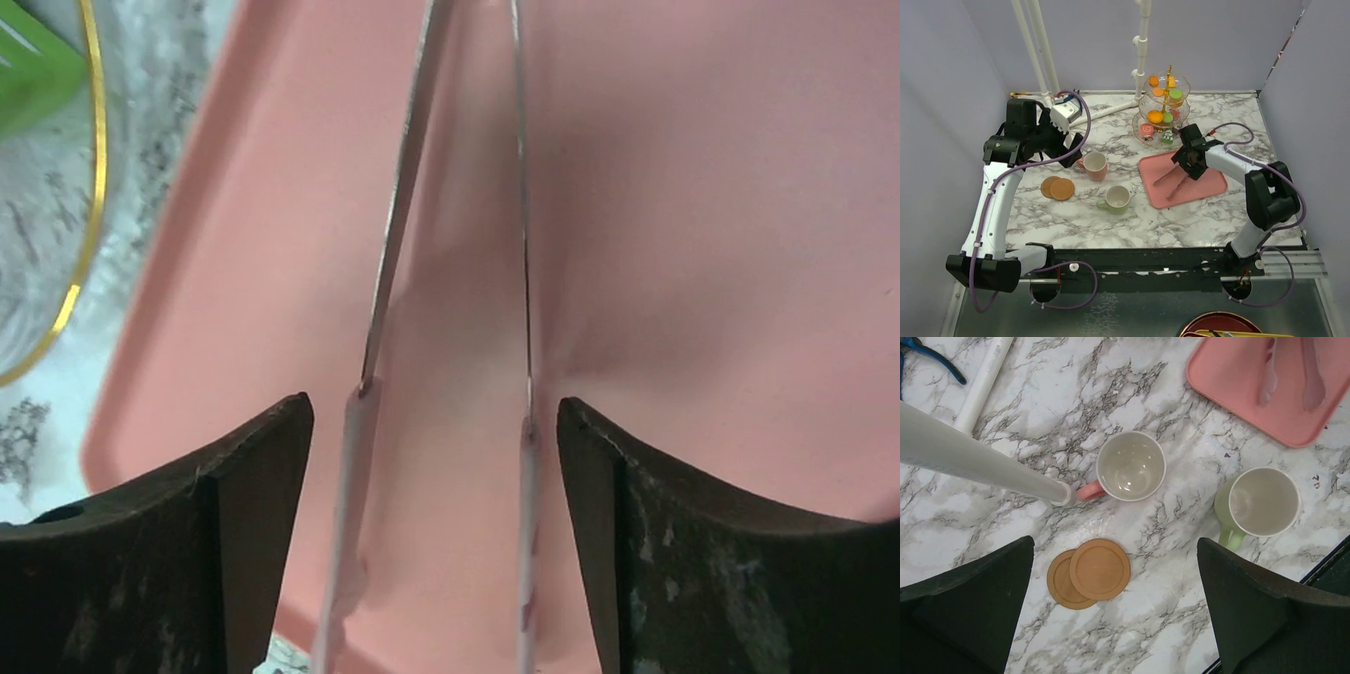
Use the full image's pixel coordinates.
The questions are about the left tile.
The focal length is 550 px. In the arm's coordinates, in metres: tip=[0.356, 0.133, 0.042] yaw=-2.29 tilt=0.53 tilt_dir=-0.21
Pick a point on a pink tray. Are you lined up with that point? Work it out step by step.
Pink tray: pixel (676, 211)
Going straight down, the gripper lands at: (457, 373)
Offset right in the picture ≈ 0.057 m
Offset up in the picture ≈ 0.051 m
Picture right, in the arm's axes = (cos(yaw), sin(yaw)) = (cos(-2.29), sin(-2.29)) = (-0.659, -0.752)
Picture up, in the arm's axes = (-sin(yaw), cos(yaw)) = (0.752, -0.659)
Move = offset right * picture right + offset up * picture up = 0.057 * (-0.659, -0.752) + 0.051 * (0.752, -0.659) = (0.001, -0.076) m
New position = tip + move = (0.356, 0.133) + (0.001, -0.076) = (0.357, 0.057) m
Length of the move = sqrt(0.001^2 + (-0.076)^2) = 0.076 m
Lined up (within 0.02 m)? 0.076 >= 0.02, so no
